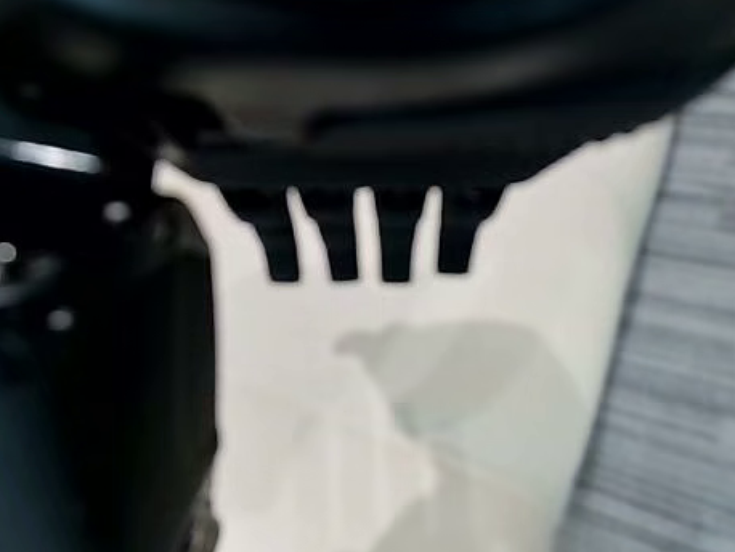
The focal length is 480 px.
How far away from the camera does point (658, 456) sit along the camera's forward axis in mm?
519

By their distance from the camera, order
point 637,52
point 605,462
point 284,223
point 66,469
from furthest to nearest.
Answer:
1. point 605,462
2. point 284,223
3. point 66,469
4. point 637,52

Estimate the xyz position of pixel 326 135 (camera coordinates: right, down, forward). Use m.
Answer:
(-0.005, -0.019, 0.067)

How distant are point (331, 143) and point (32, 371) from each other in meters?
0.05

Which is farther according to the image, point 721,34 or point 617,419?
point 617,419

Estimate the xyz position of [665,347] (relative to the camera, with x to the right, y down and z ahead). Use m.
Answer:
(0.363, 0.087, 0.568)

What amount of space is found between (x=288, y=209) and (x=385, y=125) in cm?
6.1

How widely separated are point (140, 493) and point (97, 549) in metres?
0.01

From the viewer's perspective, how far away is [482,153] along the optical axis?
0.07 m

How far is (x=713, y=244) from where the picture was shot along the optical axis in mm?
603

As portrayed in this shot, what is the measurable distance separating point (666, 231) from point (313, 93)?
0.71m

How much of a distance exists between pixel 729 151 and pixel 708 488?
17.83 inches

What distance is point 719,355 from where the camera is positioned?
0.54 meters

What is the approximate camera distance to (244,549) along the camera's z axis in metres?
0.22

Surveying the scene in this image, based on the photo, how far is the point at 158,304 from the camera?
0.244 feet

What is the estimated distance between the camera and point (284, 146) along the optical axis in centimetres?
7.0

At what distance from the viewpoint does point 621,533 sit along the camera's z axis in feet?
1.63

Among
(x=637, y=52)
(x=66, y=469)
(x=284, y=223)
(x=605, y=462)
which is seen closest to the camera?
(x=637, y=52)

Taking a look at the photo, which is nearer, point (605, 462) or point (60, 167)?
point (60, 167)

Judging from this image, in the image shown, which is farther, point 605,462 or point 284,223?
point 605,462

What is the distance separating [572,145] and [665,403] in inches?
23.36

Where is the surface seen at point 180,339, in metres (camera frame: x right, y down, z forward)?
(-0.030, 0.010, 0.081)

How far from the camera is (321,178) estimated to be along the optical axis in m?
0.08
